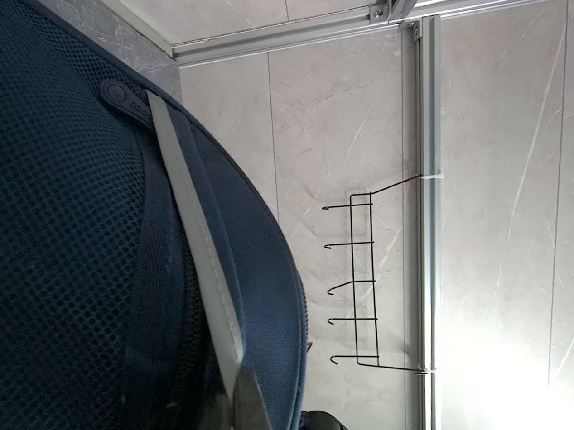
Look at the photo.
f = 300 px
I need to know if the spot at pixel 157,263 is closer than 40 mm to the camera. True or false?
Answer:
false
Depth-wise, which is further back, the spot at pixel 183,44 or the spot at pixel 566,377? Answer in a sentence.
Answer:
Seen from the camera, of the spot at pixel 183,44 and the spot at pixel 566,377 the further one is the spot at pixel 566,377.
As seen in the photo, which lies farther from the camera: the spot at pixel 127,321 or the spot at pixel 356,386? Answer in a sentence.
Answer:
Comparing the spot at pixel 356,386 and the spot at pixel 127,321, the more distant object is the spot at pixel 356,386.
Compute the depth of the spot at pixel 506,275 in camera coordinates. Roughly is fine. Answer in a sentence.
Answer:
Looking through the camera, the spot at pixel 506,275 is about 676 mm away.
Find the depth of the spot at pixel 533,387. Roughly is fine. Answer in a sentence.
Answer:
The estimated depth of the spot at pixel 533,387 from the camera is 702 mm.
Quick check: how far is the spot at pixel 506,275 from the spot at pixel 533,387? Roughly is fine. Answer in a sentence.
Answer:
Between the spot at pixel 506,275 and the spot at pixel 533,387, the distance is 222 mm.
